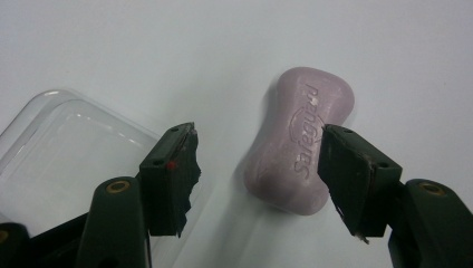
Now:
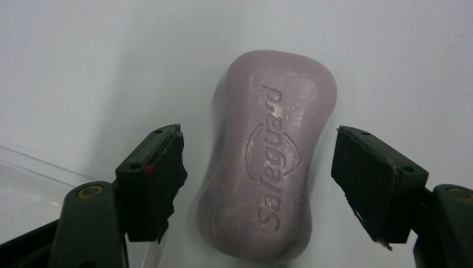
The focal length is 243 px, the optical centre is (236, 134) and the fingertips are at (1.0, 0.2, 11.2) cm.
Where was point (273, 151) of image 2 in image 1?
[309, 126]
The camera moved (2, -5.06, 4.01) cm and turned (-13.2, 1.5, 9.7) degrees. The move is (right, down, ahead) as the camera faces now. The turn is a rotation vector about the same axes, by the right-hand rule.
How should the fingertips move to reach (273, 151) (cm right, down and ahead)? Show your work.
Same point in image 1: (309, 126)
Lens distortion: small
Corrected for the turn = (309, 126) rotated by (13.2, -1.5, -9.7) degrees = (298, 57)
Disparity in y = 57 - 151 = -94 px
Pixels from centre = 57 - 134 = -77 px
Depth = (focal length × move down - pixels from centre × move ahead) / disparity = (243 × (-5.06) - (-77) × 4.01) / (-94) = (-1229.58 - (-308.77)) / (-94) = -920.81 / (-94) = 9.8 cm
Right of the camera = (x - centre x) × depth / focal length = (273 - 236) × 9.8 / 243 = 1.5 cm
Down from the camera = (y - centre y) × depth / focal length = (151 - 134) × 9.8 / 243 = 0.7 cm
From the fingertips = (right, down, depth) - fingertips = (1.5, 0.7, 9.8) - (1.0, 0.2, 11.2) = (0.5, 0.5, -1.4) cm
Would closing now pinch that exact spot? yes
